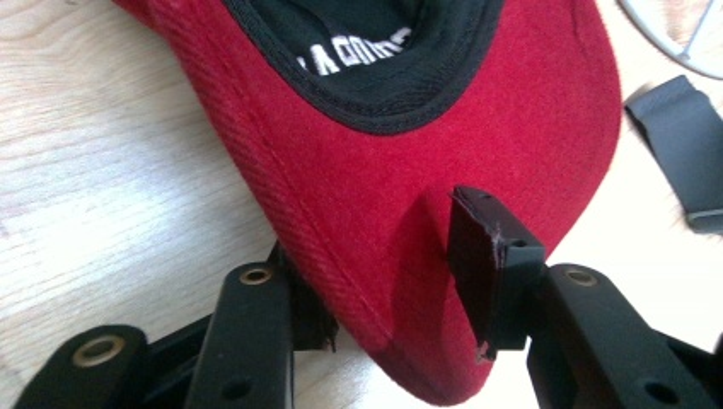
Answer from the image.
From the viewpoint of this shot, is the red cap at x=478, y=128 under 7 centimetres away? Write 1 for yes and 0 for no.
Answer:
0
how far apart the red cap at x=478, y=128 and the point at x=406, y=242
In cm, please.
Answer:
I'd say 7 centimetres.
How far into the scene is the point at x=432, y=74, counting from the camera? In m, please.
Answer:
0.15 metres from the camera.
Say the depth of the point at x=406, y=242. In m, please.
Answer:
The point at x=406, y=242 sits about 0.11 metres away.
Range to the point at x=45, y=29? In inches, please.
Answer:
The depth is 5 inches.
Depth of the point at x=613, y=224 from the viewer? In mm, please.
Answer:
Roughly 164 millimetres.
